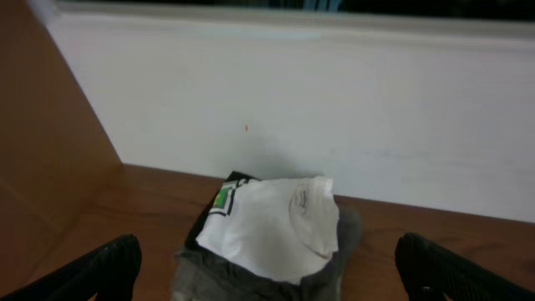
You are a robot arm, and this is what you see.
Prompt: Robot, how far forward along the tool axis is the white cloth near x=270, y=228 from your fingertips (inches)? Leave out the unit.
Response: 10.5

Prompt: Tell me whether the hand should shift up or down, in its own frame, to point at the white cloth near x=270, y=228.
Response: down

